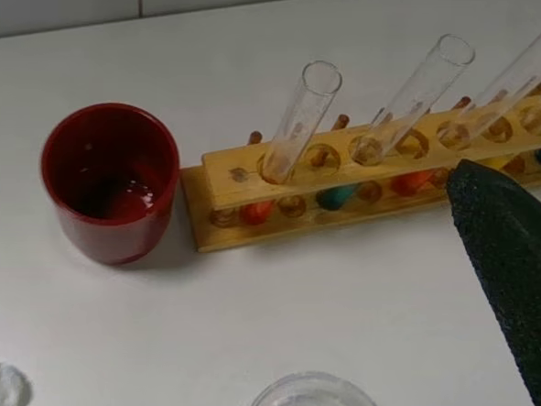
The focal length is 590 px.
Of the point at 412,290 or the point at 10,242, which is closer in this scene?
the point at 10,242

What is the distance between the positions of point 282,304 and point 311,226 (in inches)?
2.38

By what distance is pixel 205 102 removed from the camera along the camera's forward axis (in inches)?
19.01

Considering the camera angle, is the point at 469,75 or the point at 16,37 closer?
the point at 16,37

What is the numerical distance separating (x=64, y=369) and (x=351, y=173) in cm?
22.5

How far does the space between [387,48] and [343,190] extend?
18.2 cm

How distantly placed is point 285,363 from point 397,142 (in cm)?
16.3

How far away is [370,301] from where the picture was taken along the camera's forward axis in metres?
0.437

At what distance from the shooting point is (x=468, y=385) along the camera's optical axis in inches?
16.66

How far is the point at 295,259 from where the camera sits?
441 mm

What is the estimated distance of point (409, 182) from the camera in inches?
17.68

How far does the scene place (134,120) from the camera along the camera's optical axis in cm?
36.8

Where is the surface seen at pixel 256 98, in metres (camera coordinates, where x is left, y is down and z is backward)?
(0.013, -0.086, -0.493)

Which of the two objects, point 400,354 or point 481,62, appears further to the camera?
point 481,62

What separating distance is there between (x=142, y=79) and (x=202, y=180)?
0.113 meters

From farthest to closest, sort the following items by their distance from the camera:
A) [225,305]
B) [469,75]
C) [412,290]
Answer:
1. [469,75]
2. [412,290]
3. [225,305]

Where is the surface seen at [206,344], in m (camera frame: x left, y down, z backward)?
(0.045, 0.096, -0.402)

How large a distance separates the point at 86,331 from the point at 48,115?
0.179 metres

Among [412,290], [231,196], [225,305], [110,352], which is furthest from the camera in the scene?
[412,290]

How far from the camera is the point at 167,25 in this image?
51.0cm

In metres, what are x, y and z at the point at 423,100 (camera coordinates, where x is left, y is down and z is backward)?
(-0.077, -0.053, -0.323)

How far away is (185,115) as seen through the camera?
475 mm

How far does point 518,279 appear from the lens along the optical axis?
0.106 m
